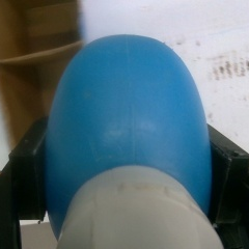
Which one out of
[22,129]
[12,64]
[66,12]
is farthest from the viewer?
[66,12]

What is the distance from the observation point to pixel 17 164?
70mm

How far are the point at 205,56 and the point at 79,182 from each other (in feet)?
1.258

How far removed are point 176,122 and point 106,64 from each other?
0.102 ft

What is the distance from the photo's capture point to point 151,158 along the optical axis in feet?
0.235

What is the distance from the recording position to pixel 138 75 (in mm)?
78

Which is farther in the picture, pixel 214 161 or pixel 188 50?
pixel 188 50

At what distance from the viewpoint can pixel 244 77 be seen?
1.349 feet

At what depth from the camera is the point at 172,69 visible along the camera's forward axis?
0.086m

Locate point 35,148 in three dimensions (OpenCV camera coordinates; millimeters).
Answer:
(-31, 8, 75)

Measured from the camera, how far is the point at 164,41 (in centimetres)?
38.6

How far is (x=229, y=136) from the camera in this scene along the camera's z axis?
430mm

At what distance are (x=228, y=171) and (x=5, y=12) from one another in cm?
30.4

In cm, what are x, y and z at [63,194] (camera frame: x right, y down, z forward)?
(-2.0, 2.3, 7.2)

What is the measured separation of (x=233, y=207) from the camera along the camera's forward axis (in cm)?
8.4

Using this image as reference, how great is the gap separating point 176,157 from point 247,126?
40.6 cm

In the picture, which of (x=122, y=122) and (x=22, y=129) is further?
(x=22, y=129)
